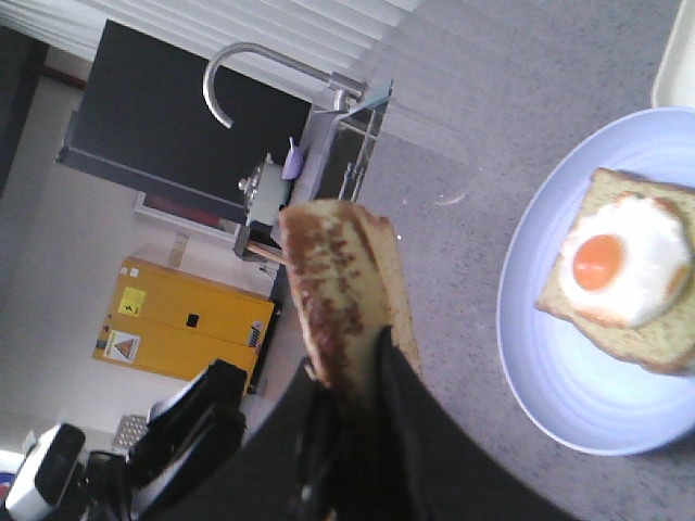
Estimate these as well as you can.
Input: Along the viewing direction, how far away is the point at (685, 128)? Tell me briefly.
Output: Around 33.0 centimetres.
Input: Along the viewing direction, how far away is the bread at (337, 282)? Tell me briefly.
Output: Around 10.8 centimetres.
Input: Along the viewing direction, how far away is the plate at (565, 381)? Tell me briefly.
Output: Around 38.7 centimetres.
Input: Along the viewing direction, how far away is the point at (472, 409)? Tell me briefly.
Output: Around 49.3 centimetres.
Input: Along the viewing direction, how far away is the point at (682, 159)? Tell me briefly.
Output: Around 34.1 centimetres.
